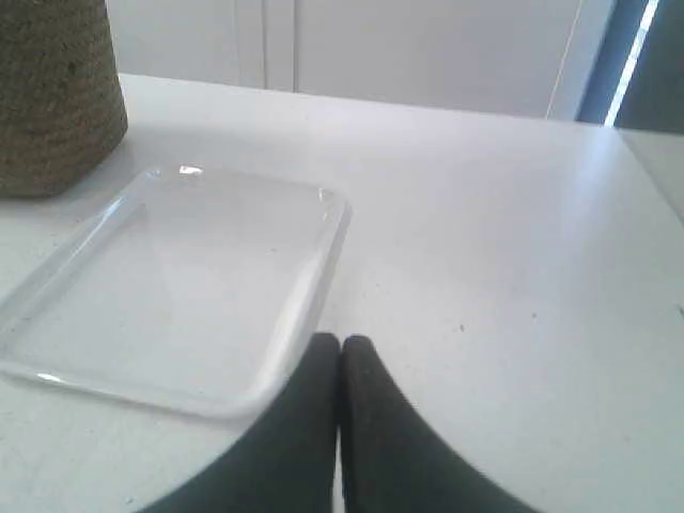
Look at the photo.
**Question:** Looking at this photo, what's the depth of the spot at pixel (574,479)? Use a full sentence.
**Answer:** The spot at pixel (574,479) has a depth from the camera of 0.270 m.

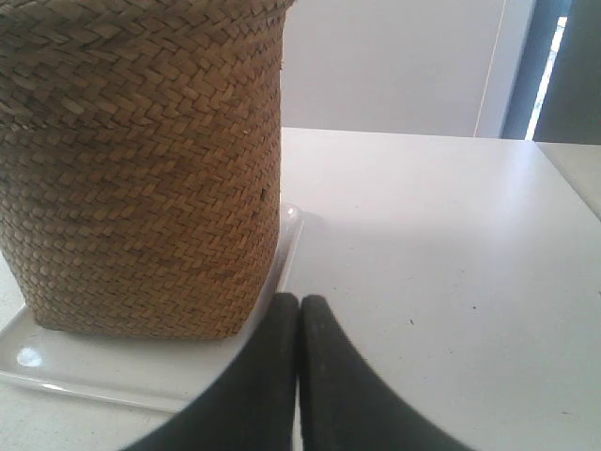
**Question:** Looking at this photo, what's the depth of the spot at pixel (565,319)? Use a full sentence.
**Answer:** The spot at pixel (565,319) has a depth from the camera of 0.357 m.

